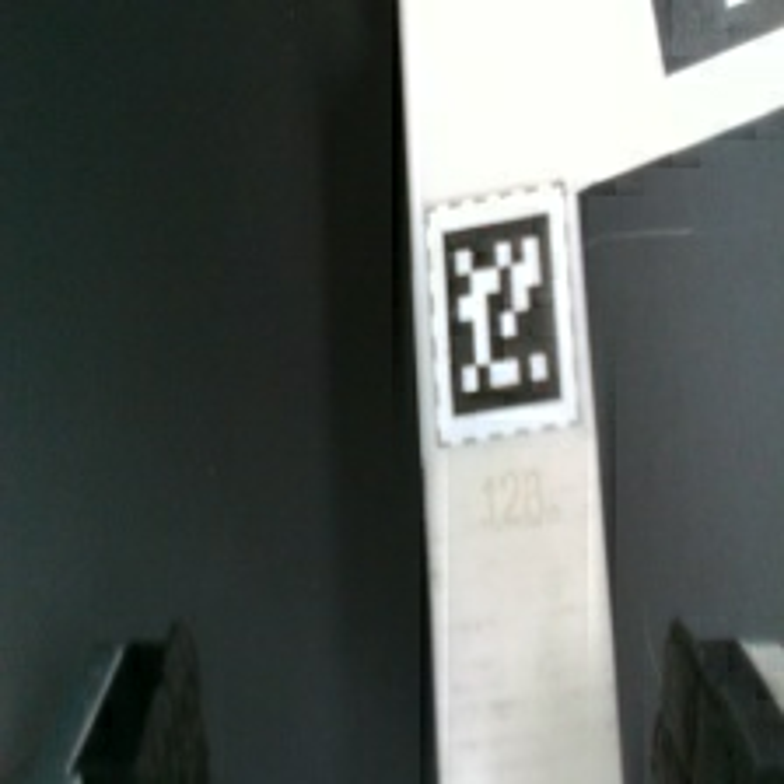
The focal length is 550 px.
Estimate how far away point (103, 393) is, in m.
0.135
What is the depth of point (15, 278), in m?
0.138
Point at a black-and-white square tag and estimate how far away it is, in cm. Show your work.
Location: (498, 267)
Opposite edges: (431, 318), (568, 311)
Apparent size = sqrt((568 - 431)^2 + (318 - 311)^2) = 137 px
Actual size: about 2.5 cm
Depth = focal length * actual size / apparent size = 550 * 2.5 / 137 = 10.0 cm
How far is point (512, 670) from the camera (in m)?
0.097
